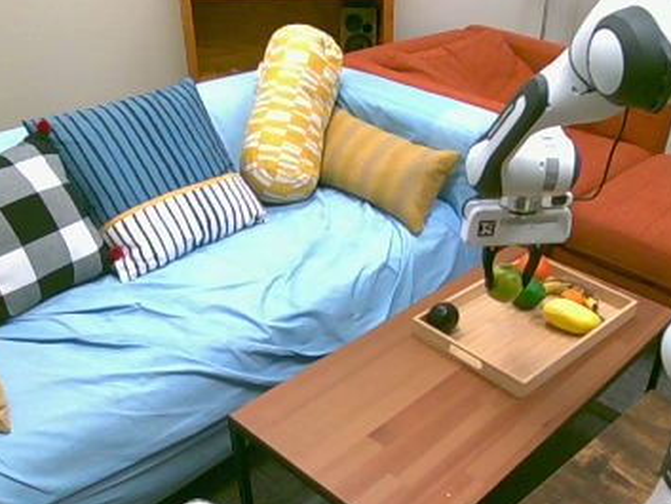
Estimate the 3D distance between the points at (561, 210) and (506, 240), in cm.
10.9
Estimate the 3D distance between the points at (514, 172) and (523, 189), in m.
0.037
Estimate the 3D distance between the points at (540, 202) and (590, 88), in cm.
35.4
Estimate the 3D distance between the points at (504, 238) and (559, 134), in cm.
22.5
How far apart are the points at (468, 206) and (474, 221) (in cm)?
2.8
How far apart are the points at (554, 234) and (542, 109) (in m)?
0.389
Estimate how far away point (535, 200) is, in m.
1.296
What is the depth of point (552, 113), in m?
1.012
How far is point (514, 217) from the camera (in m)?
1.337
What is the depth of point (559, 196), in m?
1.312
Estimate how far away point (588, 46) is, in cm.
92.4
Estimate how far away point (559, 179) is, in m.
1.178
